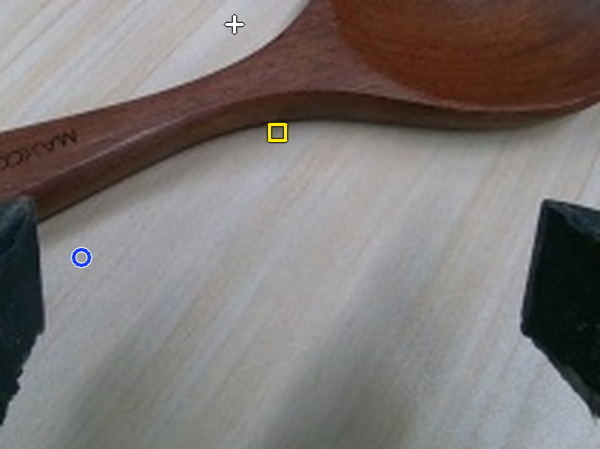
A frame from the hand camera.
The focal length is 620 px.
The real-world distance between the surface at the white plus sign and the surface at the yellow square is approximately 37 mm.
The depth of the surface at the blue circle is 130 mm.
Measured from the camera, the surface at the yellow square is 152 mm away.
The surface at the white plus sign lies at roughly 166 mm from the camera.
